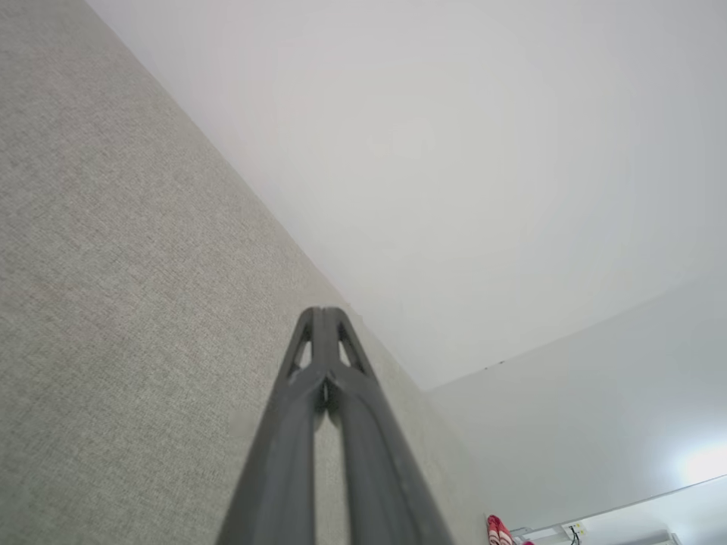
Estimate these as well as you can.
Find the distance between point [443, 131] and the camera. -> 55 centimetres
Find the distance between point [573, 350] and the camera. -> 82 centimetres
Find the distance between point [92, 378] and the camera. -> 16 centimetres
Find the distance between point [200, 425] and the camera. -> 19 centimetres
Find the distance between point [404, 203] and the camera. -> 61 centimetres
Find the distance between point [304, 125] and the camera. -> 53 centimetres
